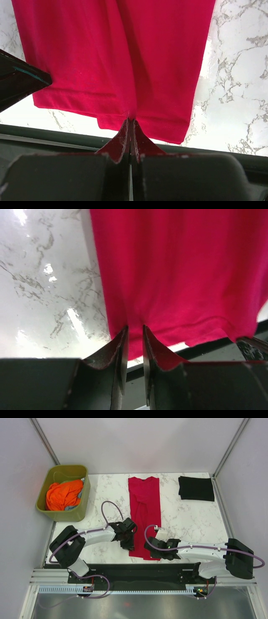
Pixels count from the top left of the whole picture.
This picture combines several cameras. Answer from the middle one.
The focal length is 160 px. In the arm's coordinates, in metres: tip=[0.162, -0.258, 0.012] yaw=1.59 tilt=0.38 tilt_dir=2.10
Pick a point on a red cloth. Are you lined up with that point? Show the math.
Red cloth: pixel (180, 271)
Spot straight below the gripper: (133, 329)
Offset right in the picture ≈ 0.039 m
Offset up in the picture ≈ 0.051 m
Picture right, in the arm's axes = (cos(yaw), sin(yaw)) = (cos(1.59), sin(1.59)) = (-0.019, 1.000)
Picture up, in the arm's axes = (-sin(yaw), cos(yaw)) = (-1.000, -0.019)
Move = offset right × picture right + offset up × picture up = 0.039 × (-0.019, 1.000) + 0.051 × (-1.000, -0.019) = (-0.052, 0.038) m
New position = tip + move = (0.162, -0.258) + (-0.052, 0.038) = (0.110, -0.220) m
Distance to move = √((-0.052)² + 0.038²) = 0.064 m
Lined up (within 0.02 m)? 0.064 ≥ 0.02, so no
